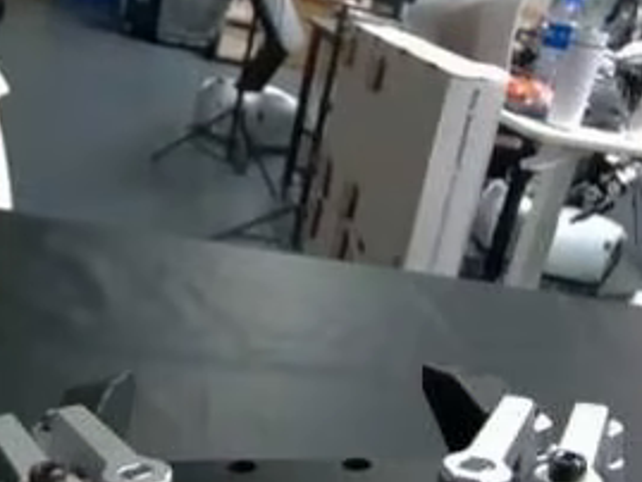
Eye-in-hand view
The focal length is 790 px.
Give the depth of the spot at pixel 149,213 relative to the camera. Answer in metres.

Around 3.199 metres.

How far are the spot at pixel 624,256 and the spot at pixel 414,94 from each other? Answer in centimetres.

Close to 195.0 centimetres.

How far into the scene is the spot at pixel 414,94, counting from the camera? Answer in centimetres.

It's roughly 154.7 centimetres from the lens.

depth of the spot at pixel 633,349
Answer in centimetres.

That's 65.6 centimetres.

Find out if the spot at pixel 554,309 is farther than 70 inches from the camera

no

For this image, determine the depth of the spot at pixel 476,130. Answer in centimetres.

141.1 centimetres.

